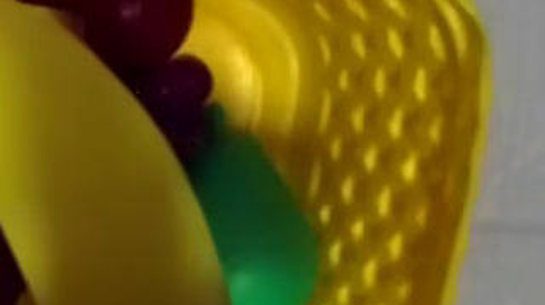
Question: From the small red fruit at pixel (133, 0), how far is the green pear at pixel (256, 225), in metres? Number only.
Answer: 0.091

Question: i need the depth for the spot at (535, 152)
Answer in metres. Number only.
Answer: 0.328

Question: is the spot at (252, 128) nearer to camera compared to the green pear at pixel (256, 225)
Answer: nope

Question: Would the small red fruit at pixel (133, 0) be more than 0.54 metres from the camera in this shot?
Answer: nope

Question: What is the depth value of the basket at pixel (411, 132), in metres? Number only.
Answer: 0.234

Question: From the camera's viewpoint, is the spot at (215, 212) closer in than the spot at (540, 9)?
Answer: yep

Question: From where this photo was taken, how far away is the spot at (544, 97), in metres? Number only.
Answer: 0.325

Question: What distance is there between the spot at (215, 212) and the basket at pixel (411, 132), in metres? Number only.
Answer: 0.076

